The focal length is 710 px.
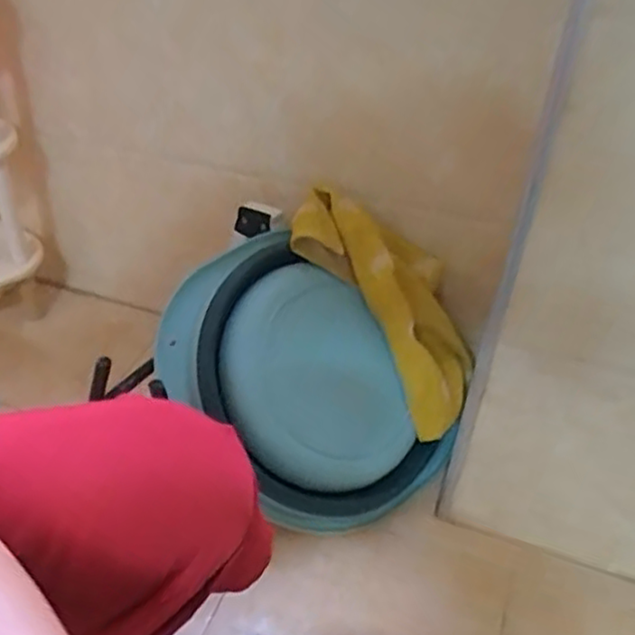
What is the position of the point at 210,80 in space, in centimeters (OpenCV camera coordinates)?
(-13.1, -28.8, 87.1)

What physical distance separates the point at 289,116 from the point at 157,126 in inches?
6.79

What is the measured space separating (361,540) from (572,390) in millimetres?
291

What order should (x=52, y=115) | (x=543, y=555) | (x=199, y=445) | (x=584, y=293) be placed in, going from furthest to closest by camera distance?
1. (x=52, y=115)
2. (x=543, y=555)
3. (x=584, y=293)
4. (x=199, y=445)

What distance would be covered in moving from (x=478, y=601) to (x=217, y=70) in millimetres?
685

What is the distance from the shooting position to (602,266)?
617 mm

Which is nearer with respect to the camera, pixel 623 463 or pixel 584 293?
pixel 584 293

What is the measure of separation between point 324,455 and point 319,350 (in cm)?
12.2

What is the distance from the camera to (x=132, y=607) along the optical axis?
37.1 cm

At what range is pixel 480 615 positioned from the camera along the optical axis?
771mm

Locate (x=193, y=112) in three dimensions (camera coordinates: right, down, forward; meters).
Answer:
(-0.157, -0.258, 0.897)

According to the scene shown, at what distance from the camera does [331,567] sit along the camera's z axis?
2.571 ft

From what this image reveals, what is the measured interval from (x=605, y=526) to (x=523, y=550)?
9.6cm

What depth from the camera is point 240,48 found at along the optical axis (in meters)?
0.83

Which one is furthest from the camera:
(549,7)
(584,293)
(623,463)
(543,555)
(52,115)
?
(52,115)

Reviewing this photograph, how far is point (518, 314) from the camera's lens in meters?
0.68

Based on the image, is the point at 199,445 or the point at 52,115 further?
the point at 52,115

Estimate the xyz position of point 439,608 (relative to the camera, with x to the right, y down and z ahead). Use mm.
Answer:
(133, 319, 772)

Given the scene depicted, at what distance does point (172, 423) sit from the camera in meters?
0.39

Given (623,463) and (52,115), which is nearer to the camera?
(623,463)

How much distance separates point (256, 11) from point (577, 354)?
496 millimetres

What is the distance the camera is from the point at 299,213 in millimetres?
862

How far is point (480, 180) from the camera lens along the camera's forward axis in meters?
0.78
